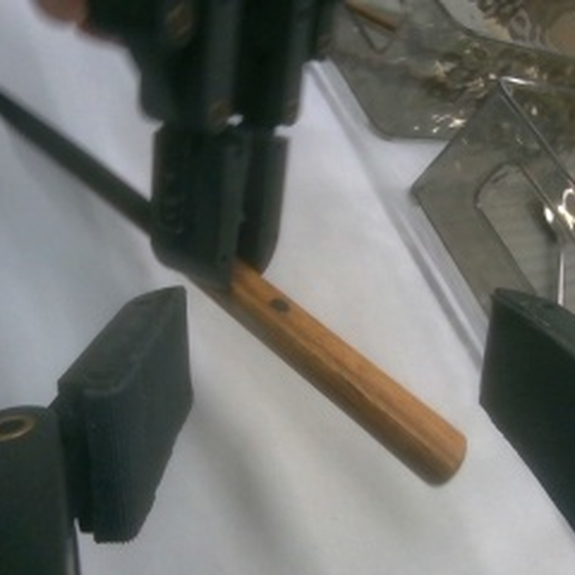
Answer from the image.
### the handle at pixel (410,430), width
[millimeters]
I'd say 14 millimeters.

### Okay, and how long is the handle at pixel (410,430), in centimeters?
About 7.4 centimeters.

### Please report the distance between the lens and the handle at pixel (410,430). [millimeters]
Estimated at 130 millimeters.

